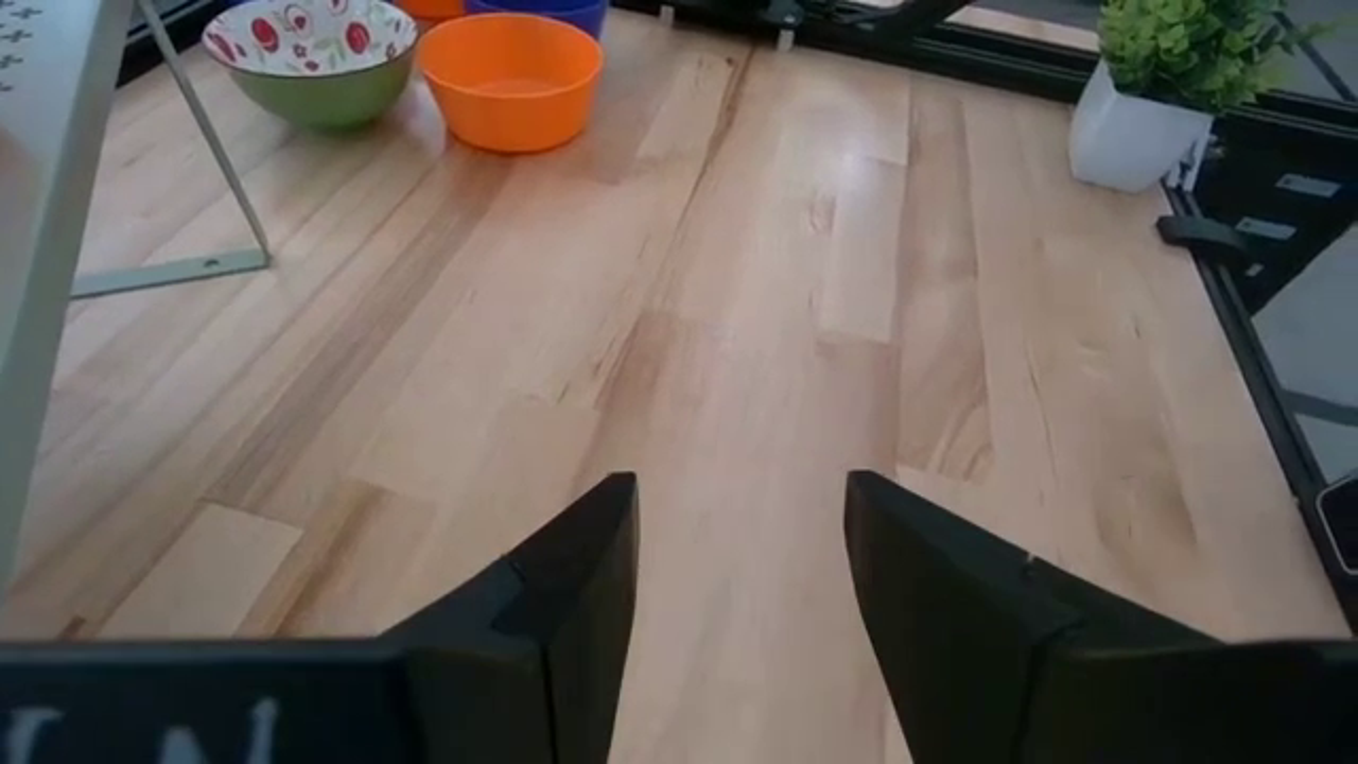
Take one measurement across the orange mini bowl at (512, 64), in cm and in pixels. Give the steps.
Real span ≈ 10.3 cm
Edges: (429, 82), (595, 82)
Span in pixels = 595 - 429 = 166 px
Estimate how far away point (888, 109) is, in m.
0.561
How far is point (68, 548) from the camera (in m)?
0.257
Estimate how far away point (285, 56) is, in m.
0.464
